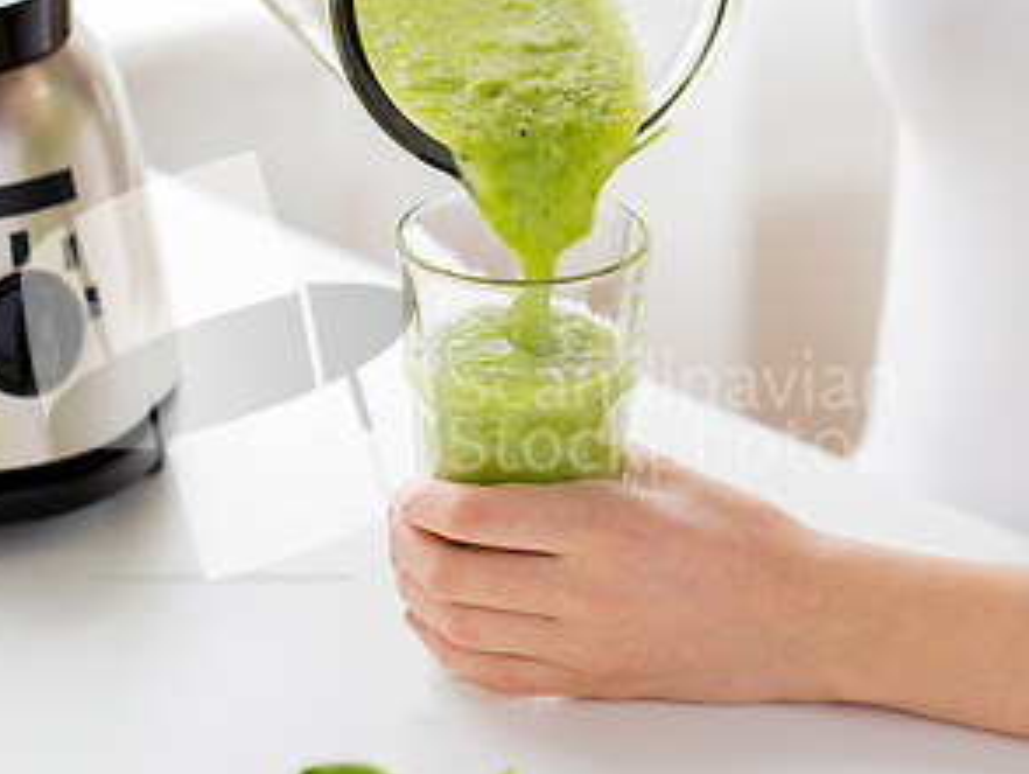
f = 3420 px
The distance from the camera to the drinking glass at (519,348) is 106.2 centimetres.
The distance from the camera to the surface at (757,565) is 107.9 centimetres.
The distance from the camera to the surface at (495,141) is 105.3 centimetres.
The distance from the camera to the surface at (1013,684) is 106.5 centimetres.
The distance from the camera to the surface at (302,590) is 115.7 centimetres.
